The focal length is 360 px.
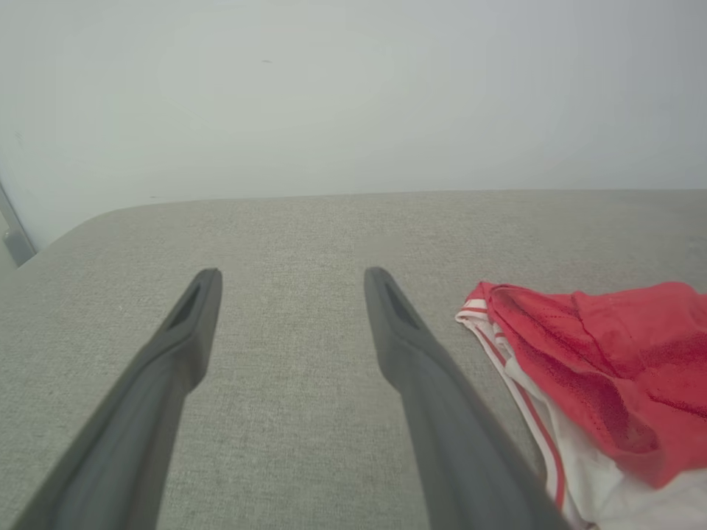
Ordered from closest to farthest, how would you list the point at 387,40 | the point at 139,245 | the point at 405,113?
the point at 139,245 < the point at 387,40 < the point at 405,113

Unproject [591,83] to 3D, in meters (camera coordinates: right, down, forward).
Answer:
(0.388, -0.297, 0.616)

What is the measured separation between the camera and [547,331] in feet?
0.770

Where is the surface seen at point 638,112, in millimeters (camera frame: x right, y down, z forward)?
(479, -257, 641)

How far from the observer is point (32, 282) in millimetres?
338

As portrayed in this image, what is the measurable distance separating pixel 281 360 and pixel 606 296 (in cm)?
20.7

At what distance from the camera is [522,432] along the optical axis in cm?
21.0

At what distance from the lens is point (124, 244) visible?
0.387 m

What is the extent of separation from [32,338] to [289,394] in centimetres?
22.6

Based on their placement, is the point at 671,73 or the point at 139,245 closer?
the point at 139,245

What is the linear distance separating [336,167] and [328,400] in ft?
1.731

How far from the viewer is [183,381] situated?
0.079 metres

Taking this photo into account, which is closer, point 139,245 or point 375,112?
point 139,245

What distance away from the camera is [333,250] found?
0.356 metres

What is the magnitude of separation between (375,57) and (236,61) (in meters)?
0.233

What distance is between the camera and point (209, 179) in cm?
68.8

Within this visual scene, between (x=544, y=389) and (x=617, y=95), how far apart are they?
64.6 cm

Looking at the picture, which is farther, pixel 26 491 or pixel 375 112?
pixel 375 112

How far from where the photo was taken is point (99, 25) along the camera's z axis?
1.758ft

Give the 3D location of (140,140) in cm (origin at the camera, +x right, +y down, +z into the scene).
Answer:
(-40.9, -24.1, 64.4)

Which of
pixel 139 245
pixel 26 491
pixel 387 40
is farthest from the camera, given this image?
pixel 387 40

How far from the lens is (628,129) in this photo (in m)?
0.657

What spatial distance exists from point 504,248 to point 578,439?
0.640ft
